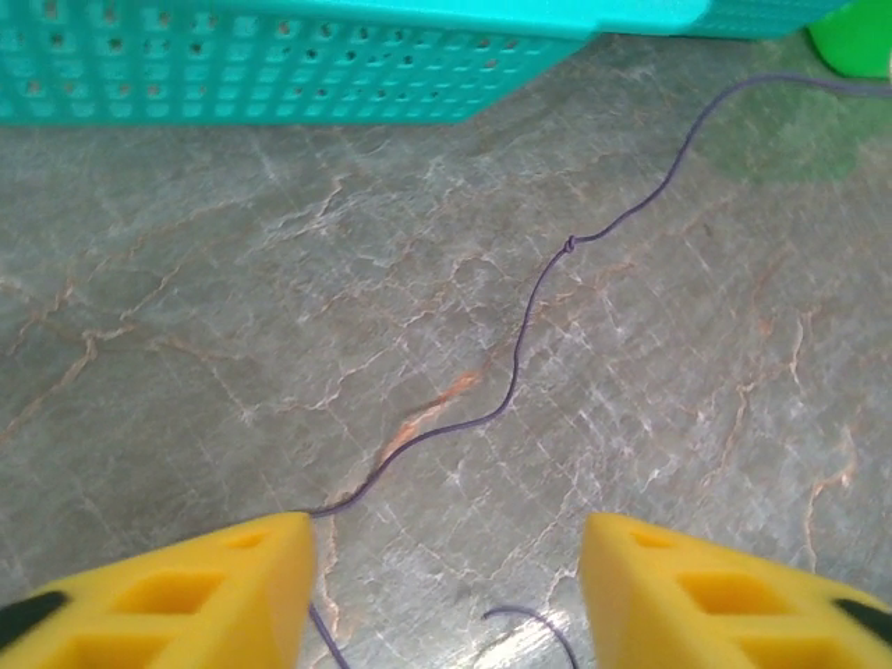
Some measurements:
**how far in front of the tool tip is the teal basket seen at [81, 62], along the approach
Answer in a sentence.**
Depth-wise, along the approach, the teal basket seen at [81, 62] lies in front of the fingers by 3.5 inches.

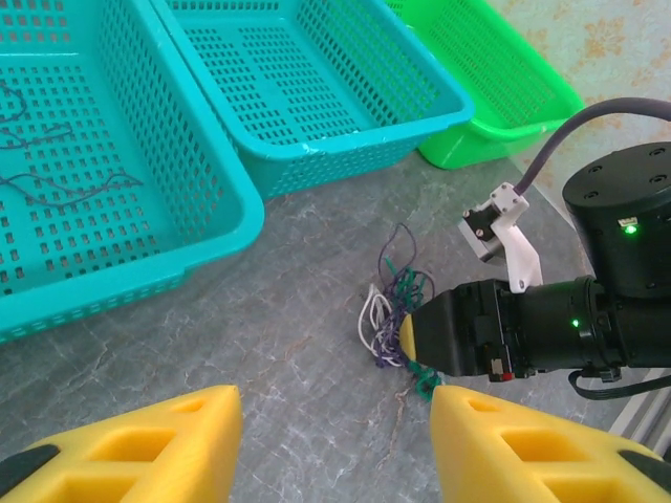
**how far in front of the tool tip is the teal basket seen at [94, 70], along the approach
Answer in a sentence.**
Depth-wise, along the approach, the teal basket seen at [94, 70] lies in front of the fingers by 14.4 inches.

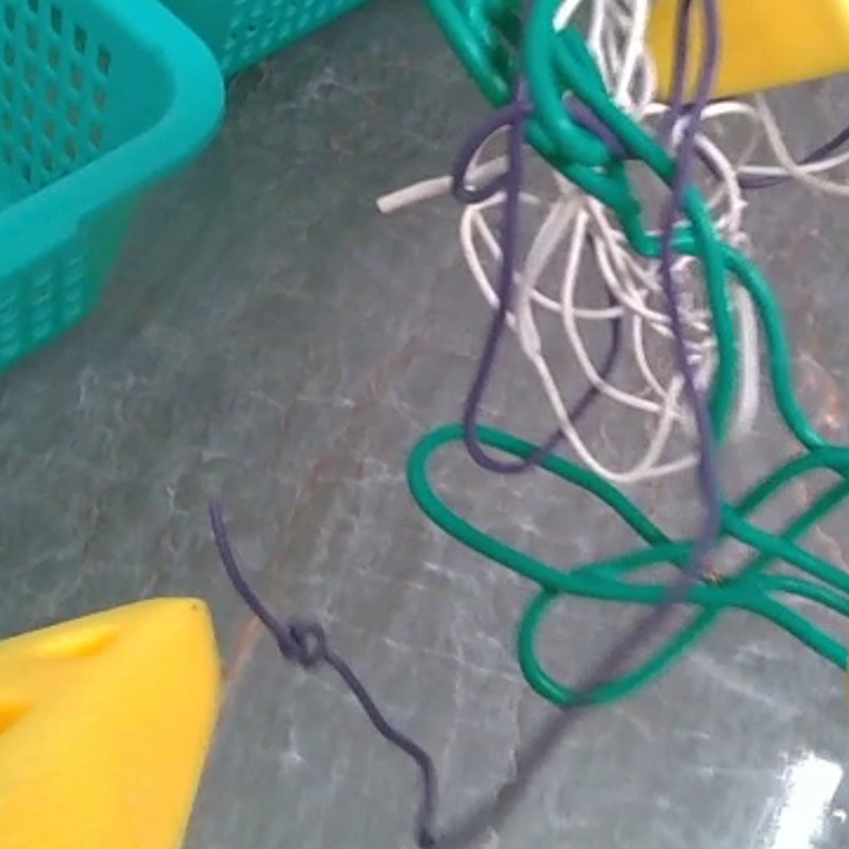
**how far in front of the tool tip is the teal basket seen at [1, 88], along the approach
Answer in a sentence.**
Depth-wise, along the approach, the teal basket seen at [1, 88] lies in front of the fingers by 9.0 inches.

